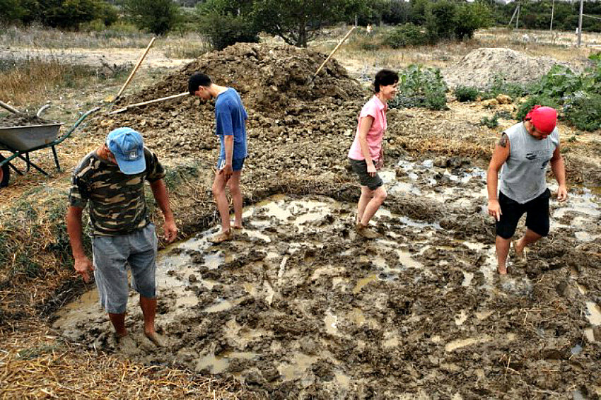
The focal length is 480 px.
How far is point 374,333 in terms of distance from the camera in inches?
156

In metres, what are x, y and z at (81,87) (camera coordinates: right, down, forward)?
(-5.77, -2.98, 12.63)

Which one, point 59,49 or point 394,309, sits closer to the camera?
point 394,309

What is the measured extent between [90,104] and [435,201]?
8096mm

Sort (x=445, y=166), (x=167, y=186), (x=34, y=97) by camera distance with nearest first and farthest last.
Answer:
(x=167, y=186)
(x=445, y=166)
(x=34, y=97)

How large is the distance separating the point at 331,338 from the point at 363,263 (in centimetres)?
124

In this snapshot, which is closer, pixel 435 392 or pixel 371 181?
pixel 435 392

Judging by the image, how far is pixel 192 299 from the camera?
453cm

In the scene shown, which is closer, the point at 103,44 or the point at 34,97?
the point at 34,97

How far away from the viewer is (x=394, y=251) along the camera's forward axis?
5316 millimetres

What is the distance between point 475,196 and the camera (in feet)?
22.0

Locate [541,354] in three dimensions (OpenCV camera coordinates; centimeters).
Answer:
(186, 119, 369)

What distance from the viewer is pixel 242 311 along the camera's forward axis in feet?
14.0

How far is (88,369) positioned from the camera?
338 cm

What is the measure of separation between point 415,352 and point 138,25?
31.0 metres

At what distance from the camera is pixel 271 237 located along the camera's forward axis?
18.5 ft

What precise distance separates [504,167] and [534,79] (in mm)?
11346

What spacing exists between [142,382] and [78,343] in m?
0.77

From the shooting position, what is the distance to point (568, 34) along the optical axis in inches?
1597

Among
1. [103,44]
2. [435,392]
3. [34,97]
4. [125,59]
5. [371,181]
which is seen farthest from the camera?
[103,44]

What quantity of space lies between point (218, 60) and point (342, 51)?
14.8m

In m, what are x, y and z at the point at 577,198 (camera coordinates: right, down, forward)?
(3.89, -0.02, 6.73)

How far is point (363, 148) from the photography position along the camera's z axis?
16.0ft
